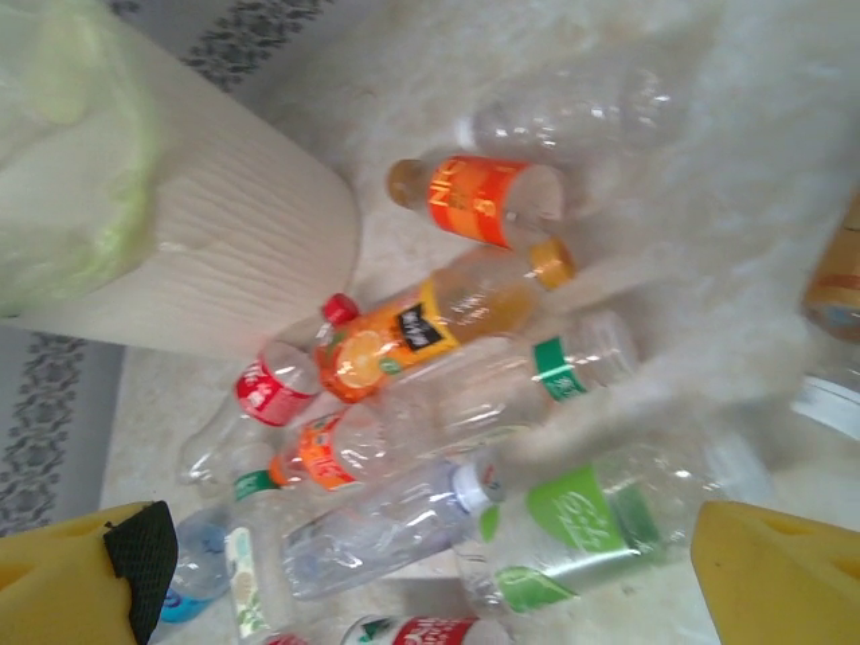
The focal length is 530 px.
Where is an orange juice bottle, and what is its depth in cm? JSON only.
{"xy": [491, 289], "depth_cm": 33.8}
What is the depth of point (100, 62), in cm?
29.4
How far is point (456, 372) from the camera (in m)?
0.342
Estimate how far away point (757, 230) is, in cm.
29.0
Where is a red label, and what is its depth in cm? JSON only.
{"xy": [264, 397], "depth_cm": 44.4}
